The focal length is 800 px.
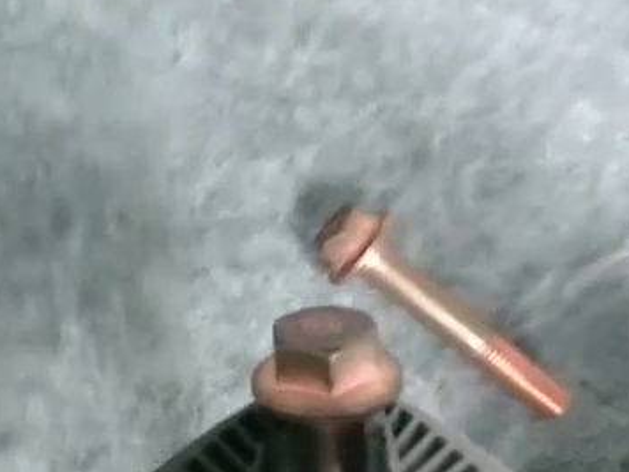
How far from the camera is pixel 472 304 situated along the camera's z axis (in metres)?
0.186

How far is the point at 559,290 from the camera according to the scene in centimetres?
19.3

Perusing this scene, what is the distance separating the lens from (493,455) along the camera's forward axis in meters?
0.180

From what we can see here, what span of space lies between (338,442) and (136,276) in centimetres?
6.9

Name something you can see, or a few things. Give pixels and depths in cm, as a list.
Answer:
- copper bolt (325, 373): 11.1 cm

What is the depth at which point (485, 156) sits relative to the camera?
0.196 meters

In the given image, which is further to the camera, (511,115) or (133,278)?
(511,115)

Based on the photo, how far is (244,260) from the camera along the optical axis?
6.83 inches

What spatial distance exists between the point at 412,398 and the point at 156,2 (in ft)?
0.340

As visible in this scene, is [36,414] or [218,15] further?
[218,15]

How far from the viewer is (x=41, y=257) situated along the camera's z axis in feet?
0.533

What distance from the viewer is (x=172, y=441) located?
6.33 inches

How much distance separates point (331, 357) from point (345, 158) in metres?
0.082

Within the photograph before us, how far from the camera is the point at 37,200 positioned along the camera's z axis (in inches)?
6.48

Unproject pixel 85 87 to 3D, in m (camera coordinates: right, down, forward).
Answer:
(-0.047, -0.031, 0.172)

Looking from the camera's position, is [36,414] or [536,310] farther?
[536,310]

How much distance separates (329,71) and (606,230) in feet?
0.265

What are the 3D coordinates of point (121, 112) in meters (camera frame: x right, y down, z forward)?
(-0.041, -0.026, 0.173)
